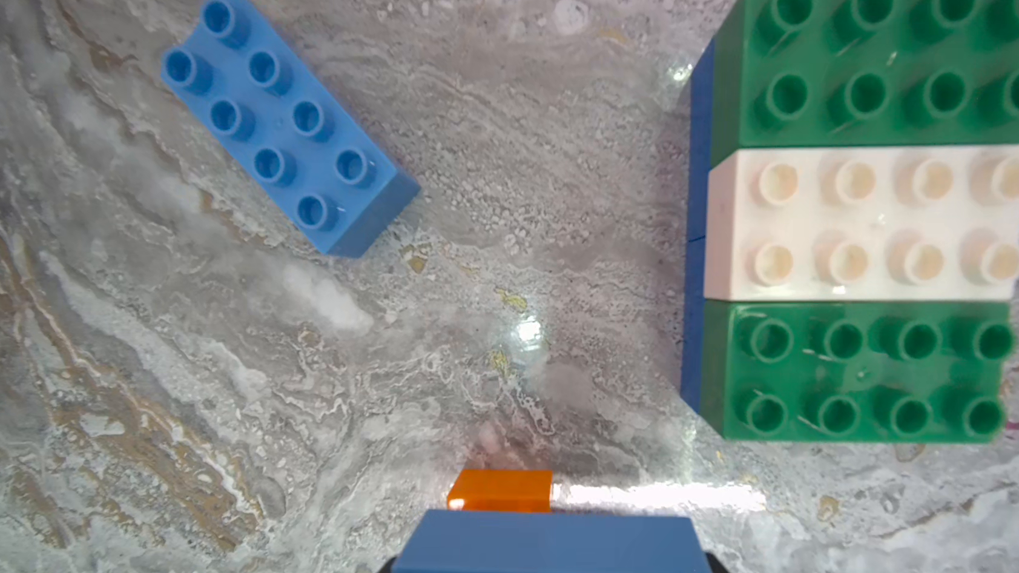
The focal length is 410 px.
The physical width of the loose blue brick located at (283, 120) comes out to 3 centimetres.
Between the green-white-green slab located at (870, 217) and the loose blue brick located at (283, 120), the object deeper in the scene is the loose blue brick.
